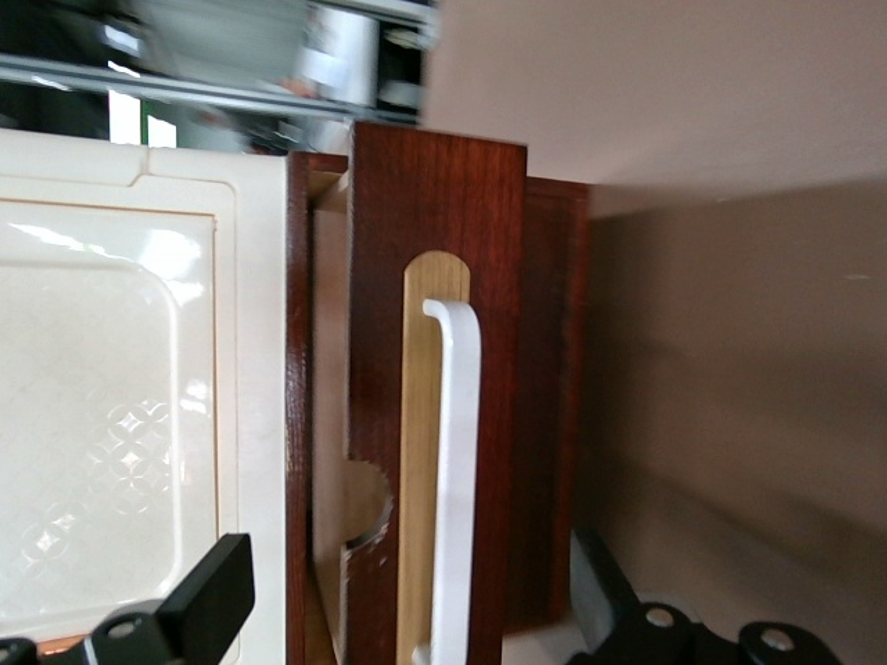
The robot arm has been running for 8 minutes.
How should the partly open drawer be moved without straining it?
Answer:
Slide it gently and straight
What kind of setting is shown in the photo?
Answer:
It is an indoor room with a dark reddish-brown wooden cabinet beside a plain wall.
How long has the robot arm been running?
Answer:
8 minutes
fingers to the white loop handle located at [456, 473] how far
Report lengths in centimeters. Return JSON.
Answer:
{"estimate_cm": 4.8}
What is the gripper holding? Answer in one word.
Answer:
Nothing
